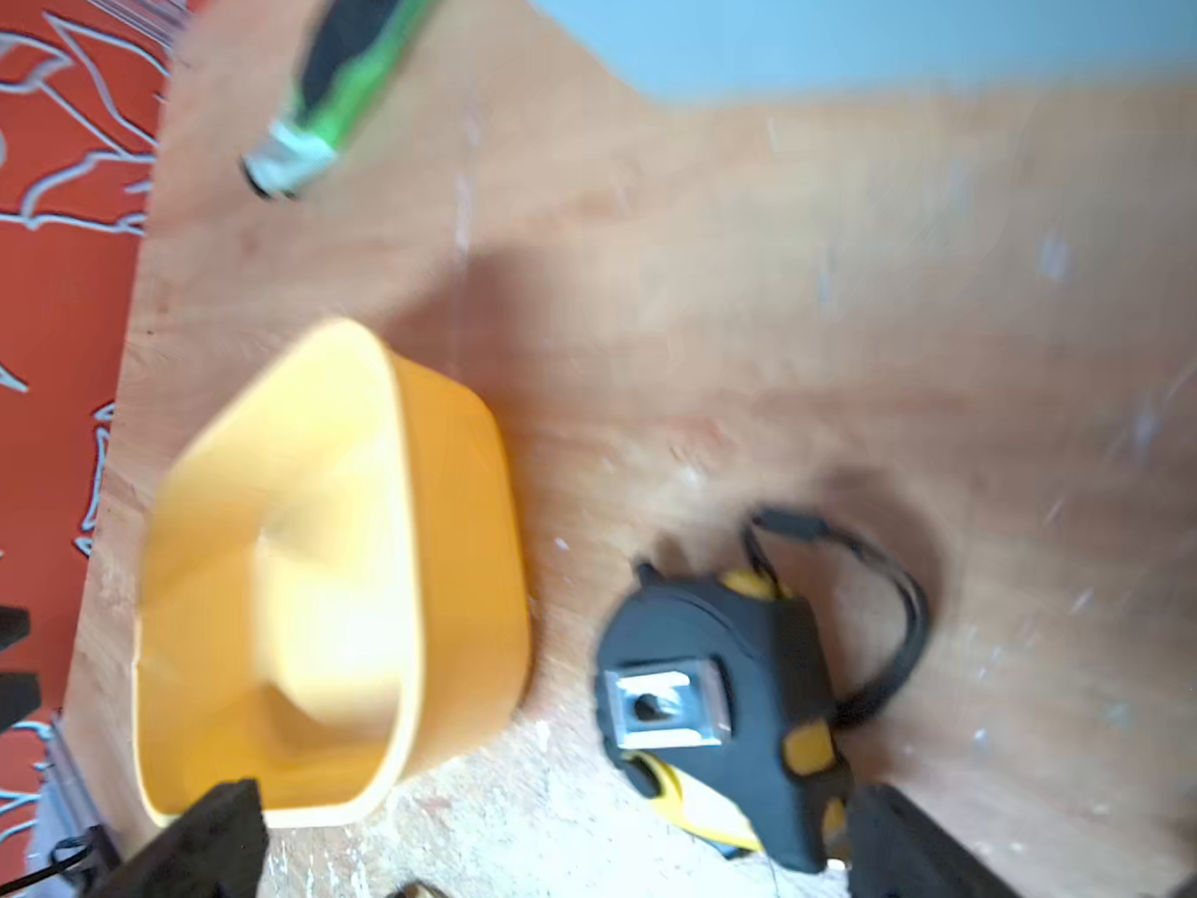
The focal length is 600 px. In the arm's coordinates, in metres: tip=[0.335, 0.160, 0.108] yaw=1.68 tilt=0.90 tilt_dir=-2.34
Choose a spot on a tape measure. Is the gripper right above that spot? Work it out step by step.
Tape measure: at (720, 710)
Going straight down, the gripper lands at: (737, 746)
Error right in the image ≈ -0.003 m
Error up in the image ≈ 0.008 m
Image right, in the arm's axes = (cos(yaw), sin(yaw)) = (cos(1.68), sin(1.68)) = (-0.109, 0.994)
Image up, in the arm's axes = (-sin(yaw), cos(yaw)) = (-0.994, -0.109)
Move = error right × image right + error up × image up = -0.003 × (-0.109, 0.994) + 0.008 × (-0.994, -0.109) = (-0.008, -0.004) m
Goal = tip + move = (0.335, 0.160) + (-0.008, -0.004) = (0.327, 0.156) m
Length of the move = √((-0.008)² + (-0.004)²) = 0.009 m
Lined up (within 0.02 m)? 0.009 < 0.02, so yes
